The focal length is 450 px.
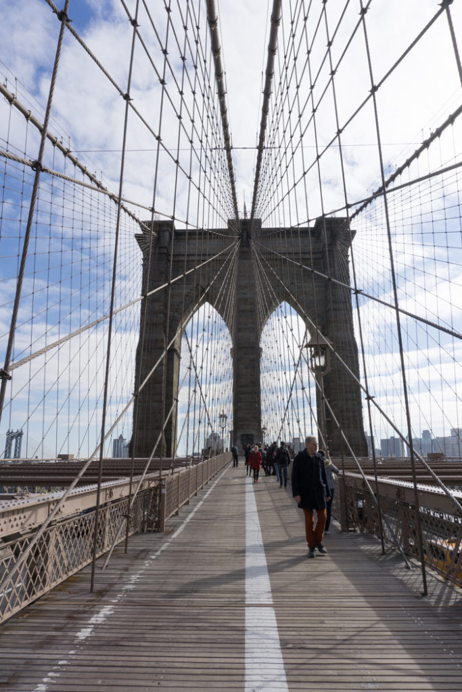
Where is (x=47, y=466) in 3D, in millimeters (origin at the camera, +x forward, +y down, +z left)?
(10273, 2730, 4145)

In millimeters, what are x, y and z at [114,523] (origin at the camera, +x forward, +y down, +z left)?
(4508, 1762, 1154)

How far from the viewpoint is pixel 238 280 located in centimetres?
2780

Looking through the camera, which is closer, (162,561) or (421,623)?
(421,623)

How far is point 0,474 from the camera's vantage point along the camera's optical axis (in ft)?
26.3

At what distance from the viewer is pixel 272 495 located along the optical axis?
30.2 feet

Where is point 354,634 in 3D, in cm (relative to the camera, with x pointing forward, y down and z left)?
(243, 154, -66)

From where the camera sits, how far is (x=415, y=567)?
376cm

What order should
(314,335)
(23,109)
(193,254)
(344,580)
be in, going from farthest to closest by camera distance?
(193,254), (314,335), (23,109), (344,580)

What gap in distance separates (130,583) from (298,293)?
23318 mm

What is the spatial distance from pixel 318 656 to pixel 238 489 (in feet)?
27.3

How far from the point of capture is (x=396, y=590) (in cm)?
317

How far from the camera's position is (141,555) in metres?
4.18

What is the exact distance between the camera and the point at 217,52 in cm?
1488

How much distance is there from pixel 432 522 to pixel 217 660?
7.78 feet

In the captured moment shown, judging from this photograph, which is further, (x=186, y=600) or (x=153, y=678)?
(x=186, y=600)

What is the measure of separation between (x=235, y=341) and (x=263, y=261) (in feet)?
16.0

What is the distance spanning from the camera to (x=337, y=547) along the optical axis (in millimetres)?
4566

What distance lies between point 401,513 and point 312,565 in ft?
3.19

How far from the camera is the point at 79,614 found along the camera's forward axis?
2.67 meters

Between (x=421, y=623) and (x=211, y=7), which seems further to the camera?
(x=211, y=7)

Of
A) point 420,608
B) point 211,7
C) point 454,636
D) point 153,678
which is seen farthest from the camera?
point 211,7

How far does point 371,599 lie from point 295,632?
2.60ft
